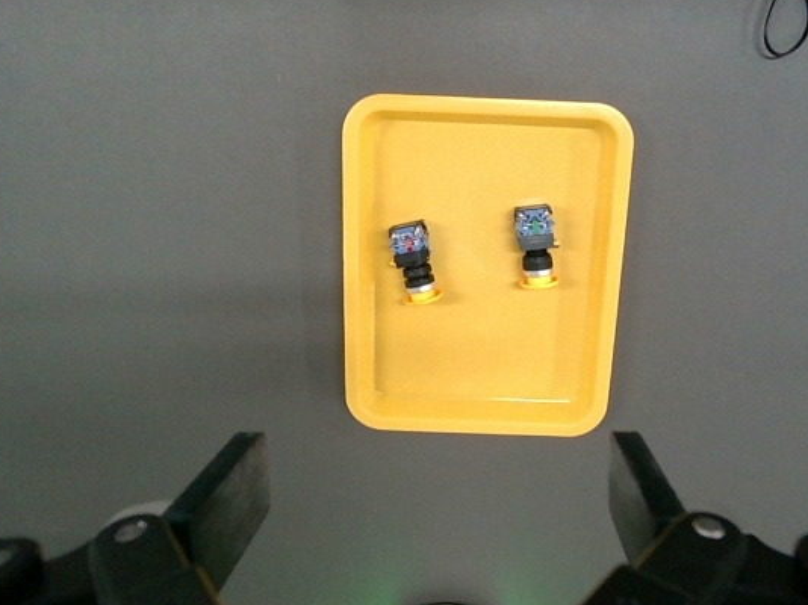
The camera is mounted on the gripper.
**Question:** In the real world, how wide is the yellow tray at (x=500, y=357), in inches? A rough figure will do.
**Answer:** 10 inches

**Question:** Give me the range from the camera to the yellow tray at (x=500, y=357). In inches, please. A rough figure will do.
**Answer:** 24 inches

